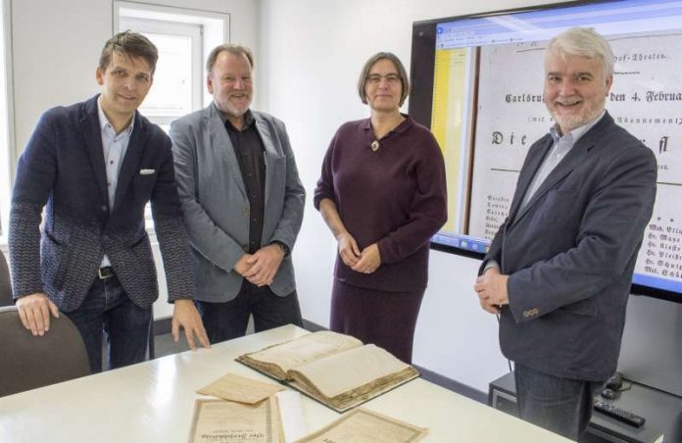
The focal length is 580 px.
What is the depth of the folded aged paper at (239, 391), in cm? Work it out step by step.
Edges: (197, 392), (281, 388)
Real size parallel to the image plane ≈ 20.4 cm
Size in pixels = √((281 − 197)² + (392 − 388)²) = 84 px
Distance from the camera = focal length × real size / size in pixels = 580 × 20.4 / 84 = 140.9 cm
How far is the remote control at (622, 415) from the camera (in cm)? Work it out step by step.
Edges: (594, 404), (644, 424)
Real size parallel to the image plane ≈ 18.7 cm
Size in pixels = √((644 − 594)² + (424 − 404)²) = 54 px
Distance from the camera = focal length × real size / size in pixels = 580 × 18.7 / 54 = 200.9 cm
